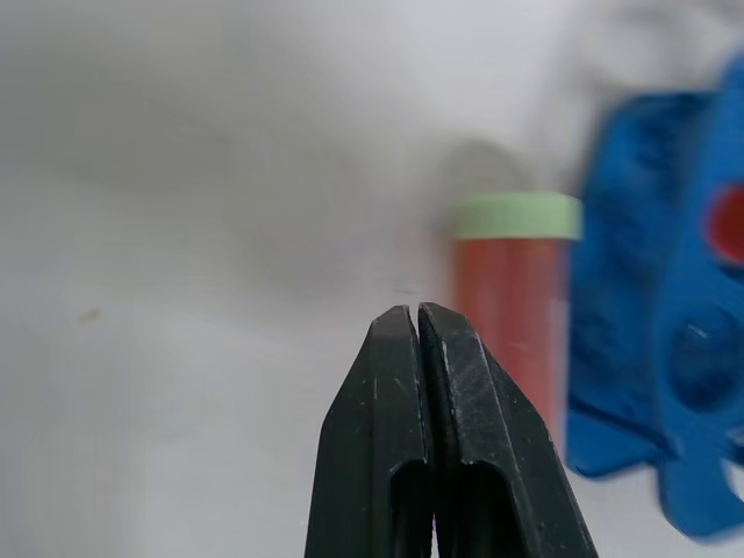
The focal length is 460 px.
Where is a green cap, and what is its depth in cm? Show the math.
Pixel: (526, 214)
Edges: (519, 193), (519, 237)
Span in pixels = 237 − 193 = 44 px
Actual span ≈ 1.2 cm
Depth = focal length × actual span ÷ span in pixels = 460 × 1.2 ÷ 44 = 12.5 cm
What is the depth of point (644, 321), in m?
0.113
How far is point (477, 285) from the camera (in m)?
0.129
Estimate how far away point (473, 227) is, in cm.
12.9
